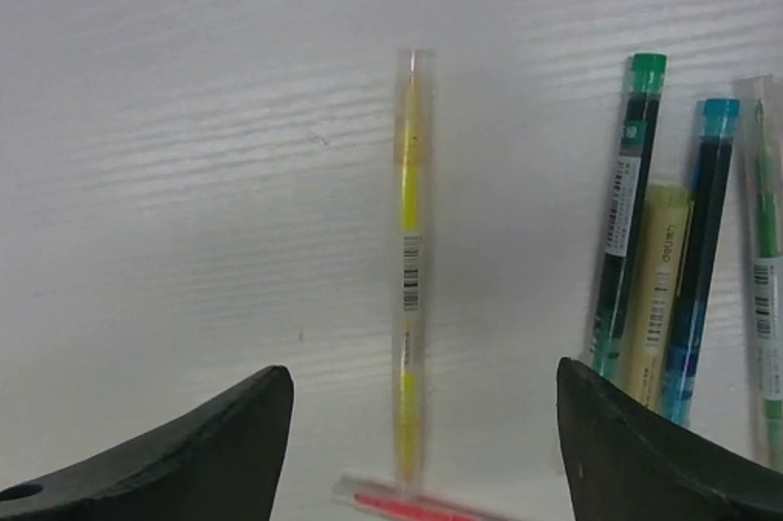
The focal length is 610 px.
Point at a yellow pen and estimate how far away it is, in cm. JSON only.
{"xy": [415, 78], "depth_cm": 18.2}
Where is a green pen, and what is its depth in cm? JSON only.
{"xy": [762, 156], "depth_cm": 17.9}
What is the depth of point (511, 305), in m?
0.201
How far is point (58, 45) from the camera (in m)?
0.186
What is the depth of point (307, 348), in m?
0.210
